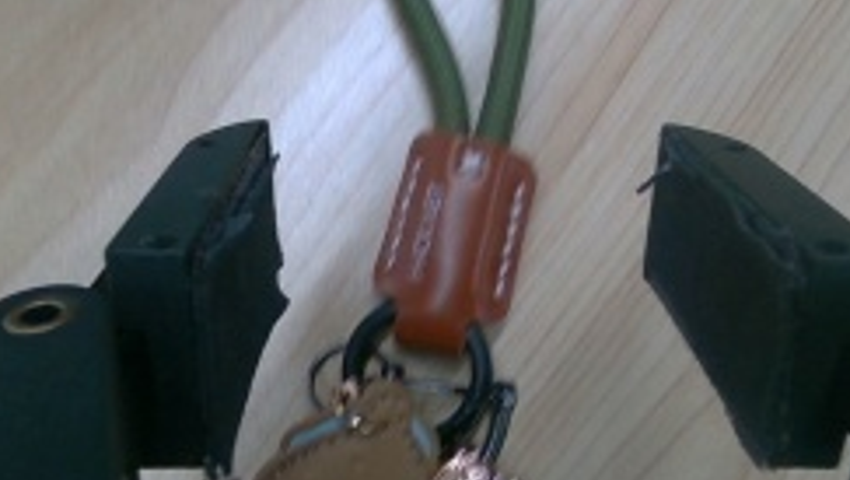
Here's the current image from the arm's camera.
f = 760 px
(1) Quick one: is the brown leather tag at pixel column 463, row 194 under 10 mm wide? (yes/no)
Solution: no
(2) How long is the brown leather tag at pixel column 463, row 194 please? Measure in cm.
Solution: 4.0 cm or so.
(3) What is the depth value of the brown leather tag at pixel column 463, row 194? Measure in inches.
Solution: It's roughly 5.8 in from the lens.
